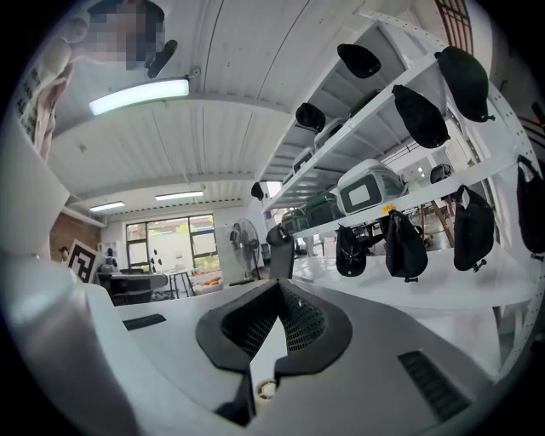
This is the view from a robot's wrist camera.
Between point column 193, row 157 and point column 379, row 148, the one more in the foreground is point column 379, row 148.
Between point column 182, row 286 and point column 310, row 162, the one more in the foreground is point column 310, row 162.
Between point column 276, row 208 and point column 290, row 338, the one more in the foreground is point column 290, row 338.
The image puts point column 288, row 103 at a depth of 1.59 m.
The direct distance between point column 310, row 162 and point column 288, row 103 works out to 1.62 m.
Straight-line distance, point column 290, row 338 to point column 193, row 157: 3.07 m.
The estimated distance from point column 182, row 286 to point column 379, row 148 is 4.68 m.
